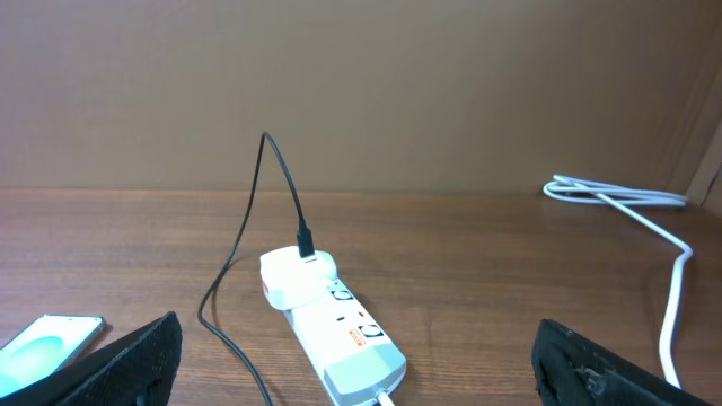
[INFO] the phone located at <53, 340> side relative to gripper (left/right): Left
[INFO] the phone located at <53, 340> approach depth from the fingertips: 171 millimetres
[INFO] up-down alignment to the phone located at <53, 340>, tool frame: Down: 177 millimetres
